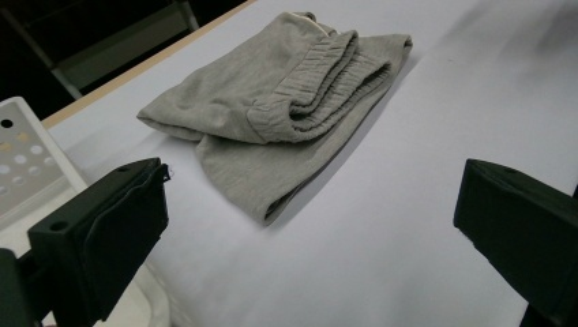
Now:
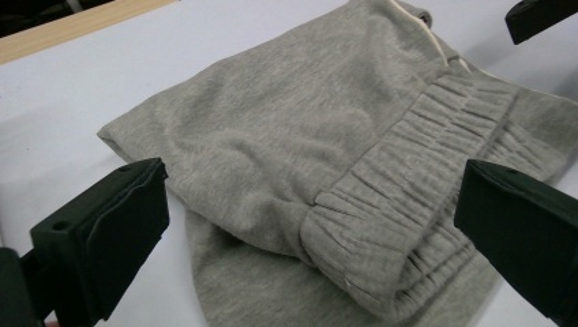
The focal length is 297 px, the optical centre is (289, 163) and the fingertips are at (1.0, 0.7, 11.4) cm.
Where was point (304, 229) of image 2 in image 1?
[248, 113]
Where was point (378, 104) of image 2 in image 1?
[286, 62]
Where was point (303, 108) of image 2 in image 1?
[250, 80]
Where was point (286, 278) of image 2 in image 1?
[252, 155]
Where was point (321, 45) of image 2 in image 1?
[256, 48]
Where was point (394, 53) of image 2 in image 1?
[296, 38]
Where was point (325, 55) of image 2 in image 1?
[259, 52]
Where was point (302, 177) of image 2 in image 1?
[246, 98]
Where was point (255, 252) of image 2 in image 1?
[234, 150]
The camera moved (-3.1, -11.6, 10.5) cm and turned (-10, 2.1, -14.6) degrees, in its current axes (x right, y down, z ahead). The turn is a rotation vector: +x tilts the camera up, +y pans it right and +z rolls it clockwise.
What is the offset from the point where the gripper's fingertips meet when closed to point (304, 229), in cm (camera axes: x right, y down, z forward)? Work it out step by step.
Same point in image 1: (248, 113)
Lens distortion: small
Corrected for the turn = (248, 113) rotated by (10, -2.1, 14.6) degrees = (256, 47)
Parallax in y = 47 - 229 = -182 px
Pixels from centre = 47 - 163 = -116 px
Depth = (focal length * move down - pixels from centre * move ahead) / parallax = (297 * (-11.6) - (-116) * 10.5) / (-182) = (-3445.2 - (-1218)) / (-182) = -2227.2 / (-182) = 12.2 cm
Right of the camera = (x - centre x) * depth / focal length = (304 - 289) * 12.2 / 297 = 0.6 cm
Down from the camera = (y - centre y) * depth / focal length = (229 - 163) * 12.2 / 297 = 2.7 cm
Offset = (right, down, depth) - fingertips = (0.6, 2.7, 12.2) - (1.0, 0.7, 11.4) = (-0.4, 2.0, 0.8) cm
Between the fingers? no
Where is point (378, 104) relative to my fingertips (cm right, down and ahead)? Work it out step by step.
Same point in image 1: (286, 62)
Lens distortion: small
Corrected for the turn = (286, 62) rotated by (10, -2.1, 14.6) degrees = (309, 2)
Parallax in y = 2 - 104 = -102 px
Pixels from centre = 2 - 163 = -161 px
Depth = (focal length * move down - pixels from centre * move ahead) / parallax = (297 * (-11.6) - (-161) * 10.5) / (-102) = (-3445.2 - (-1690.5)) / (-102) = -1754.7 / (-102) = 17.2 cm
Right of the camera = (x - centre x) * depth / focal length = (378 - 289) * 17.2 / 297 = 5.2 cm
Down from the camera = (y - centre y) * depth / focal length = (104 - 163) * 17.2 / 297 = -3.4 cm
Offset = (right, down, depth) - fingertips = (5.2, -3.4, 17.2) - (1.0, 0.7, 11.4) = (4.2, -4.1, 5.8) cm
Between the fingers? no
